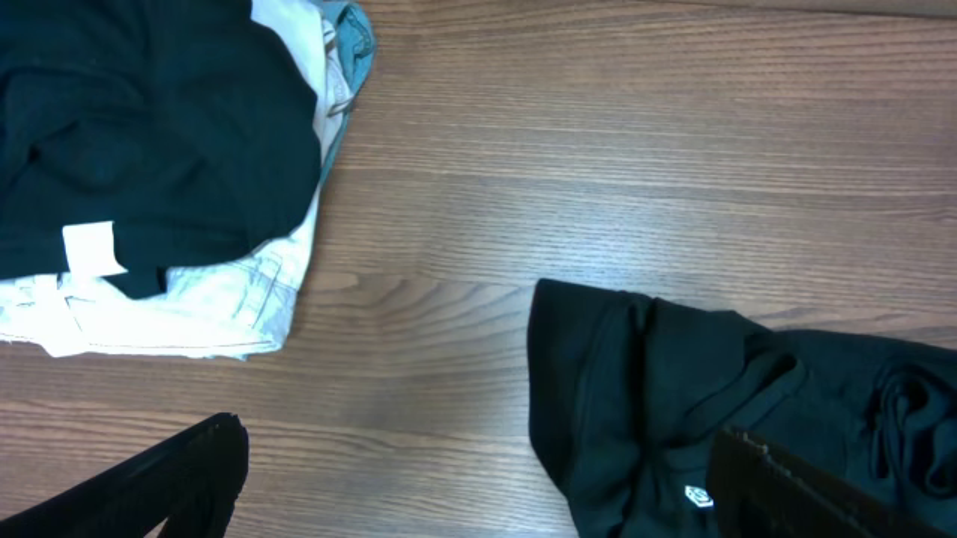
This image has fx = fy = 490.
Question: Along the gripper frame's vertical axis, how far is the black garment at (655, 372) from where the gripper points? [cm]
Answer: Move 14.2 centimeters down.

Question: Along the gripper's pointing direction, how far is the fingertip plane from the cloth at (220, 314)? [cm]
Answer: Close to 19.2 centimeters.

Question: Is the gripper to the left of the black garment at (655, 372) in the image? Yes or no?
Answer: yes

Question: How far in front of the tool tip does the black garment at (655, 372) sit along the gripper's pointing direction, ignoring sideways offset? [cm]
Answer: Roughly 20.2 centimeters.

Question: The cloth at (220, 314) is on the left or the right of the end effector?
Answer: My answer: left.

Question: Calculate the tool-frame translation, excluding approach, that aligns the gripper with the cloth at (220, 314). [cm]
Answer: It's 16.4 centimeters left and 8.8 centimeters down.

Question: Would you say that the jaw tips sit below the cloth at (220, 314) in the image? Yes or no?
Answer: Yes.

